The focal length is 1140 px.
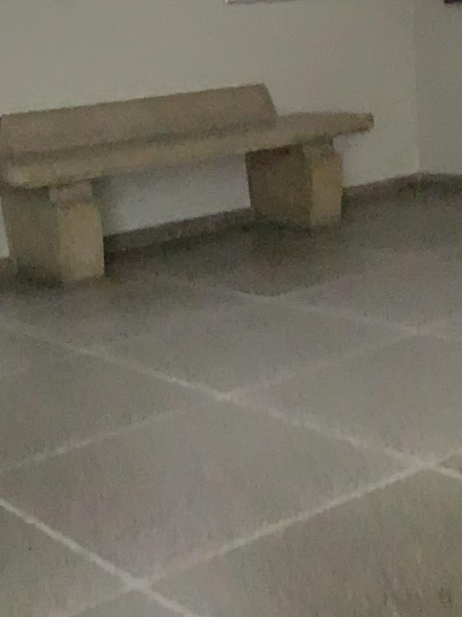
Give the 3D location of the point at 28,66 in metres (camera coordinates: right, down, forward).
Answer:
(-0.79, -0.95, 4.54)

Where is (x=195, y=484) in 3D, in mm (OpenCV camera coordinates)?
(-73, 360, 2321)

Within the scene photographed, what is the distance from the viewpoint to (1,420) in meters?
2.83

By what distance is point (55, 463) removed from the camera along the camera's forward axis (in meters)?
2.51

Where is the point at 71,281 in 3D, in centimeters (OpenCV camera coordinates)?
(-59, -10, 422)

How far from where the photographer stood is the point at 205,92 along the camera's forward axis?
16.3 feet

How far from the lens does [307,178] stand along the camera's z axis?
481cm

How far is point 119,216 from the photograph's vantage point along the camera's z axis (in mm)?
4889

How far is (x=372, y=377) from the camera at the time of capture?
288cm

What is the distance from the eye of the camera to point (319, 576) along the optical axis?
6.17 feet

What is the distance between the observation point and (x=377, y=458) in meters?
2.37

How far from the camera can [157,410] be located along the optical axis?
2798 millimetres
